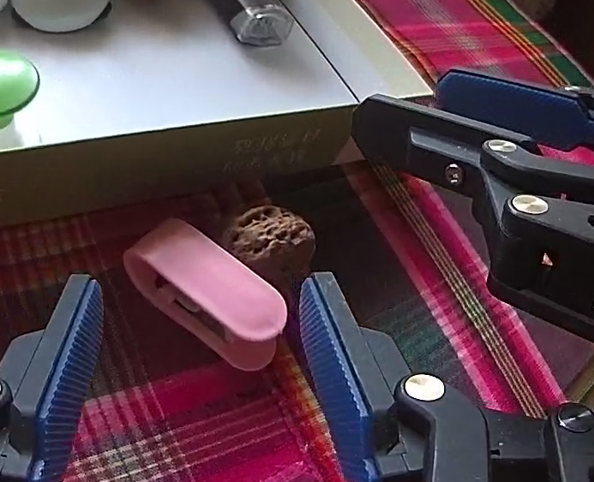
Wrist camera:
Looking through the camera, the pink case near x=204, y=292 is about 13.6 cm away.
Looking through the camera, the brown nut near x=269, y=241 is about 14.6 cm away.
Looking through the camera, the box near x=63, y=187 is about 14.0 cm away.
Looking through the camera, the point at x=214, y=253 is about 14.2 cm away.
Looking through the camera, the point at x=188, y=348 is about 14.9 cm away.
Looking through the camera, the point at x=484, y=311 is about 19.7 cm away.
